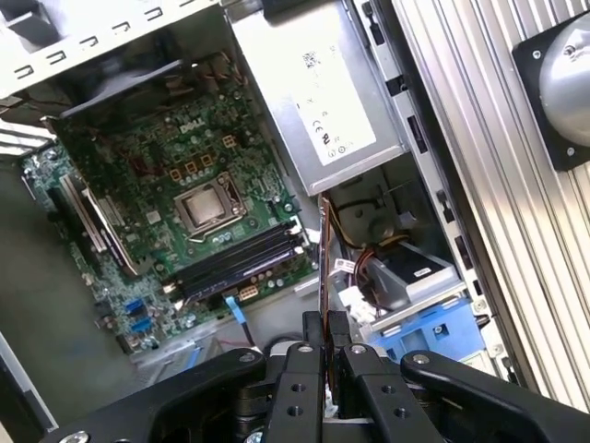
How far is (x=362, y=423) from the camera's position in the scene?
3.42 inches

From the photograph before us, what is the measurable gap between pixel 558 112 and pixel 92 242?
1.737ft

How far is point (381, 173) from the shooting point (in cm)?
41.6

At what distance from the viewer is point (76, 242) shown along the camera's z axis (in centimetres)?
39.1

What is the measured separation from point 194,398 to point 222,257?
314 mm

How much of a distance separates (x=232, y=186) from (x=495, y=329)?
0.278 m

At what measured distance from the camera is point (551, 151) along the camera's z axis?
1.388 ft

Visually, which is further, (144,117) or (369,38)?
(144,117)

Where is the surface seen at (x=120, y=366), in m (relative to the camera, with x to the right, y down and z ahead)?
(-0.191, 0.154, 0.393)

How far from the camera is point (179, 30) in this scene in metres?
0.243

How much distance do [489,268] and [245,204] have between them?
24.6 cm

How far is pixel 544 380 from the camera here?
463mm

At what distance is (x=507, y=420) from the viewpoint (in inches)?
3.37

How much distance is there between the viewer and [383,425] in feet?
0.256

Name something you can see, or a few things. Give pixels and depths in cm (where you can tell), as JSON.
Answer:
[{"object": "CPU socket", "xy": [210, 207], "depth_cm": 39.4}, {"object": "ram", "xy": [323, 253]}]

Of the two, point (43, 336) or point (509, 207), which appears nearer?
point (43, 336)

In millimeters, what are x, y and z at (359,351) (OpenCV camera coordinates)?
(21, 42, 121)

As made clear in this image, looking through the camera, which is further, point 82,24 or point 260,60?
point 82,24
